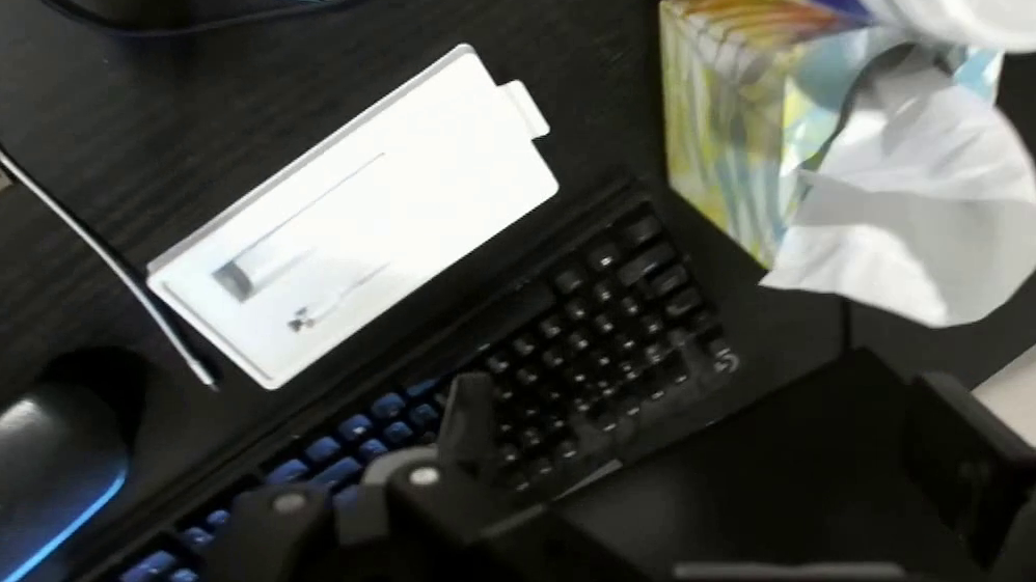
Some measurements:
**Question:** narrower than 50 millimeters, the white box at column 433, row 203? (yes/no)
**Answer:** no

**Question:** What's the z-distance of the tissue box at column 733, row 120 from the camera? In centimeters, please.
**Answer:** 37.0

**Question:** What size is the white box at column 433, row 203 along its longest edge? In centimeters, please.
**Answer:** 21.6

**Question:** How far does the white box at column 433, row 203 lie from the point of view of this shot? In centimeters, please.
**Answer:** 43.1

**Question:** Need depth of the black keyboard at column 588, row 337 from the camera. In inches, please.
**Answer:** 18.5

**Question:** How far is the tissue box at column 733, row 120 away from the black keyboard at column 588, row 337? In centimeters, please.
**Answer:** 16.1

